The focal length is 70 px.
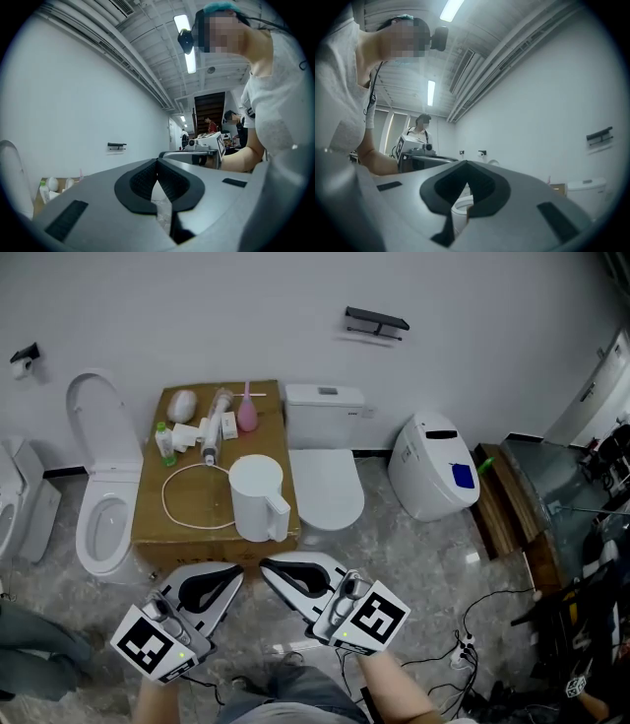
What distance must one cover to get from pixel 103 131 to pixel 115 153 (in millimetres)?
416

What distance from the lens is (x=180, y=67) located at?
152.2cm

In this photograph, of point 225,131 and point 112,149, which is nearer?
point 112,149

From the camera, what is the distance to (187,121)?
15.092 ft

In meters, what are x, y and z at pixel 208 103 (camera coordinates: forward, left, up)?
(2.981, -2.339, 1.017)

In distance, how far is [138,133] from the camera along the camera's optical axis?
170.2cm

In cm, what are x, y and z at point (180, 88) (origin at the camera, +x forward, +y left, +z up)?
(256.2, -84.5, 138.1)

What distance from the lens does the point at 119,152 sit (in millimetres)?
1163

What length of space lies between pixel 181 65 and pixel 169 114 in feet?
8.38

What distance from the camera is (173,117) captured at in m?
4.39

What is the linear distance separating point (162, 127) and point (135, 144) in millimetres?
1663

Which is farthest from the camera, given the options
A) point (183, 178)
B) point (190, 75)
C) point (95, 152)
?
point (190, 75)

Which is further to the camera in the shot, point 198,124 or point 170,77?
point 198,124

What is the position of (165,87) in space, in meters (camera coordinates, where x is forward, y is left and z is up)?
(2.542, -0.284, 1.384)

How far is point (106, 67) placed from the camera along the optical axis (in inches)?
40.45

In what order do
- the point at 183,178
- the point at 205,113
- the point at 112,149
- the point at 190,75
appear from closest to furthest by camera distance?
the point at 183,178
the point at 112,149
the point at 190,75
the point at 205,113

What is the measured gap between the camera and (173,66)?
1707mm

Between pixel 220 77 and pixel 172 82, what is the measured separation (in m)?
1.74

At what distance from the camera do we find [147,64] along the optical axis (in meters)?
1.64

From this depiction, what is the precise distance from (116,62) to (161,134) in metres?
2.58

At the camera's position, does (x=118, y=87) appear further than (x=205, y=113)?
No

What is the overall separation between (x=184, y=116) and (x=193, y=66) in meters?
3.39

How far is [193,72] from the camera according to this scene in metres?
1.49
